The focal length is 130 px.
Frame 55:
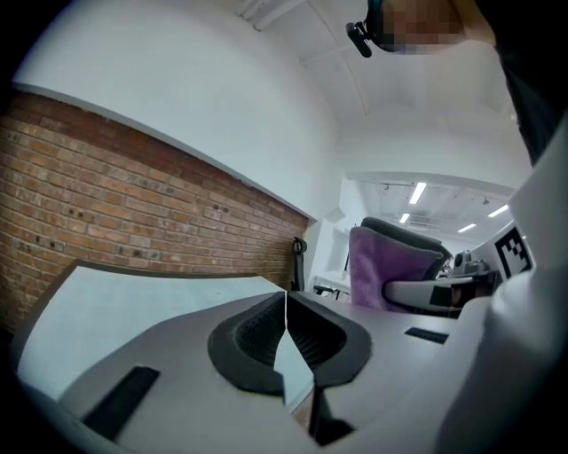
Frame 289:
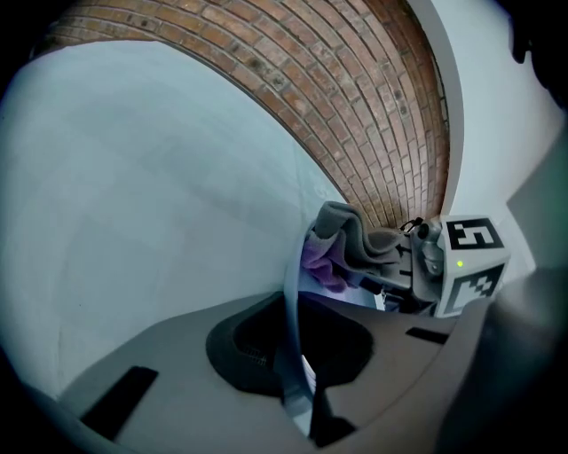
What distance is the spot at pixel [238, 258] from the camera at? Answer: 0.106 m
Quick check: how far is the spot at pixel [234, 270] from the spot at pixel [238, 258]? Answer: 0.011 m
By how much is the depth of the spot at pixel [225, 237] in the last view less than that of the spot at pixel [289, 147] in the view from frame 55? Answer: 0.921 m
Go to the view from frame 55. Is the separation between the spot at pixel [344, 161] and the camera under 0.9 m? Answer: no
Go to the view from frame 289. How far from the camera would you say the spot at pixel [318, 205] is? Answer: 0.299 m
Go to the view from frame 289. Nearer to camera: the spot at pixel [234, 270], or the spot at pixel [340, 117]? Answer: the spot at pixel [234, 270]
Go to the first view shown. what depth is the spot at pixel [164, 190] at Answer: 0.546 m
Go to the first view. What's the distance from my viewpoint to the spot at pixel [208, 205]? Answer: 0.753 m
